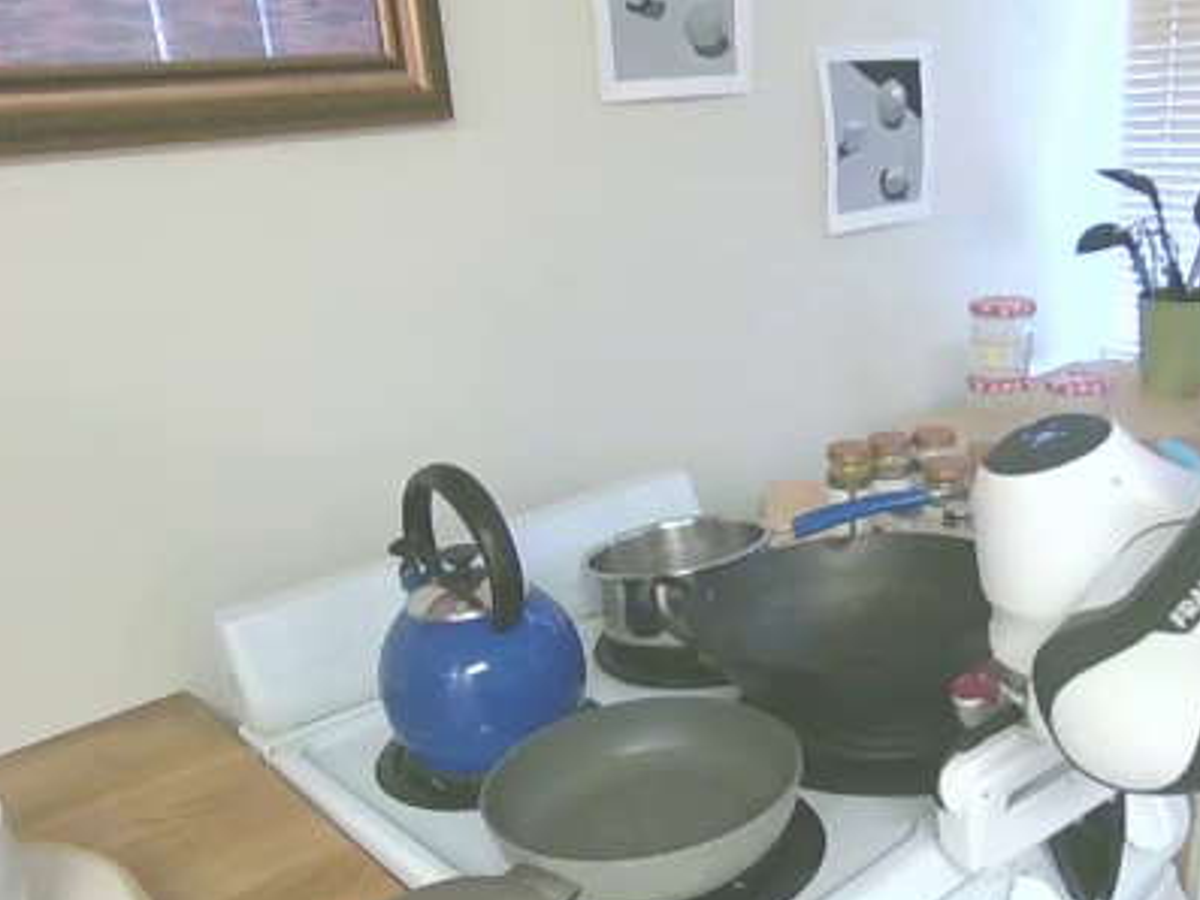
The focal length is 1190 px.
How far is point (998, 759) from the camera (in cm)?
68.4
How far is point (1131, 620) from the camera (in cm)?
51.2
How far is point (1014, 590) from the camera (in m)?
0.639
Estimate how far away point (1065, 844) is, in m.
0.757
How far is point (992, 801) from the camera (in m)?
0.688
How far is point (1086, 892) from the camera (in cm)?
77.8
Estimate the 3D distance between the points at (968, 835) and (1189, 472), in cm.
24.1
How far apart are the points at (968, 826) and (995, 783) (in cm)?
3.0
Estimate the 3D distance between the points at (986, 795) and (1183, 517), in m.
0.198
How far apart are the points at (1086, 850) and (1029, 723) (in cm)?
12.8
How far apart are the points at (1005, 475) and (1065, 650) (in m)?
0.111
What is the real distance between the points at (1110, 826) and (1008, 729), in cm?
12.8
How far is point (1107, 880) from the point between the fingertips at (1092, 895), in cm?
2.4
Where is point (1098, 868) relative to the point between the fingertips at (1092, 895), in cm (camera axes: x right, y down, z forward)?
-0.5, -2.5, -2.8
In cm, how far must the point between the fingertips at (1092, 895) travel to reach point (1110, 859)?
4.0
